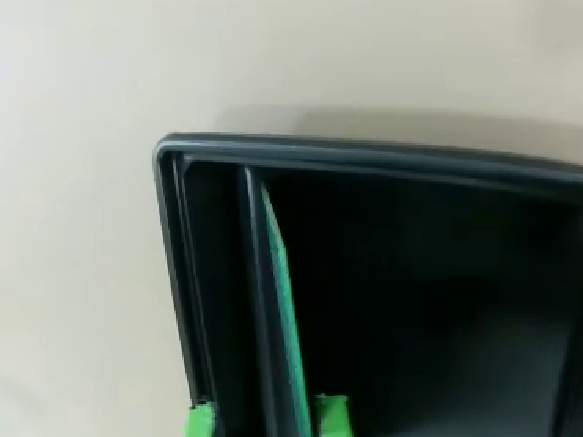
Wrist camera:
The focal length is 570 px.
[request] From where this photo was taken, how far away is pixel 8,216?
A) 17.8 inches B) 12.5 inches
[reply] B) 12.5 inches
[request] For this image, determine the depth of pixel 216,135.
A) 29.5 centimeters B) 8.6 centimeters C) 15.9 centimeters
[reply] C) 15.9 centimeters
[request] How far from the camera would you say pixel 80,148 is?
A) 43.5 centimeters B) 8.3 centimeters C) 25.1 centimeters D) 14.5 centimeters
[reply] C) 25.1 centimeters
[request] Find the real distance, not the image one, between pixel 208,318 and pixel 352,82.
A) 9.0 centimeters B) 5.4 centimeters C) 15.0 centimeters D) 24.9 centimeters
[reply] A) 9.0 centimeters
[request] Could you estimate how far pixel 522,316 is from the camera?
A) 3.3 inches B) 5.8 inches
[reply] B) 5.8 inches
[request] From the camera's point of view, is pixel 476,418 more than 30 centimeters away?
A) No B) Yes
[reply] A) No
